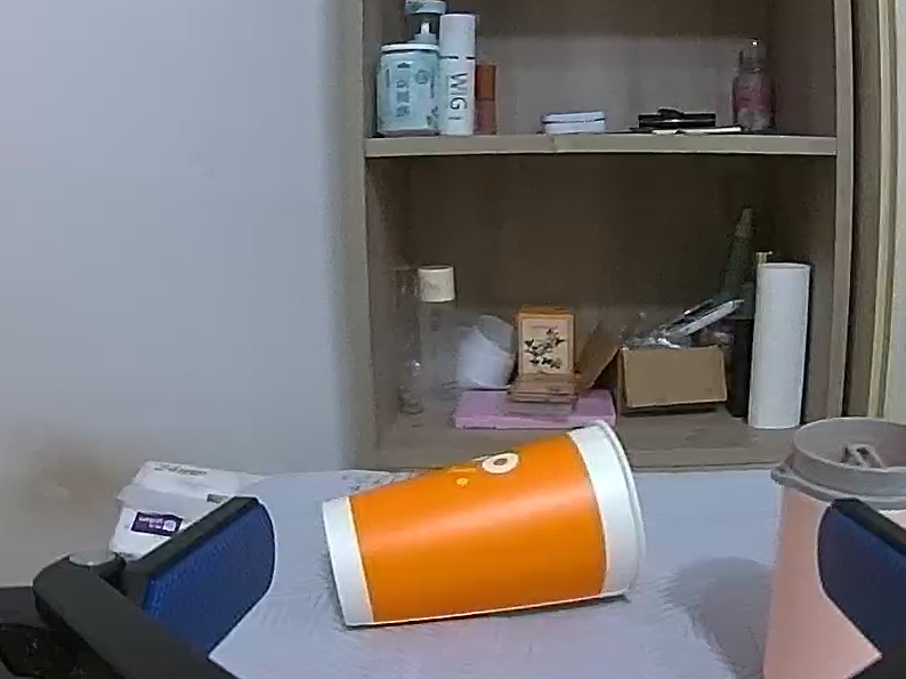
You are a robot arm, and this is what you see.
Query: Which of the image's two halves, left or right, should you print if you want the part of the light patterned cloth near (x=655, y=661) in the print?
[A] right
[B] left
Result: A
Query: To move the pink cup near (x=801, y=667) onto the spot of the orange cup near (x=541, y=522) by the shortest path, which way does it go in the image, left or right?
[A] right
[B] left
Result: B
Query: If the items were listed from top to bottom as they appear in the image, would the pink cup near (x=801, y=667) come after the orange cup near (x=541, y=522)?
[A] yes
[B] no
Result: A
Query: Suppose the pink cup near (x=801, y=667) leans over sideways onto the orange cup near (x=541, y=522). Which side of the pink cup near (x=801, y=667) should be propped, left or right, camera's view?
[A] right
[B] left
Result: B
